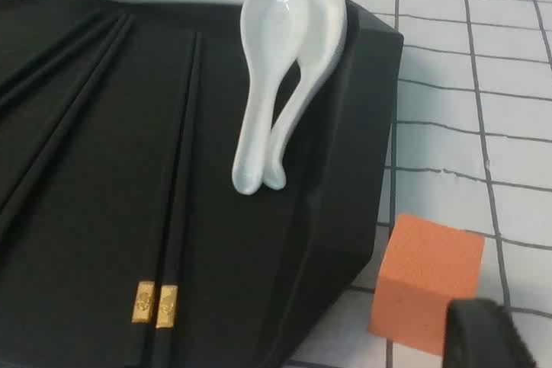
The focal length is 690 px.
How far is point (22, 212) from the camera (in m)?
0.340
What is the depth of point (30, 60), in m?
0.437
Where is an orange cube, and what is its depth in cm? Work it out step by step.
Pixel: (427, 276)
Endpoints: (409, 346), (443, 224)
Span in pixels = sqrt((443 - 409)^2 + (346 - 224)^2) = 127 px
Actual span: about 5.3 cm
Distance = focal length * actual span / span in pixels = 690 * 5.3 / 127 = 28.8 cm
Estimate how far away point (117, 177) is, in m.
0.359
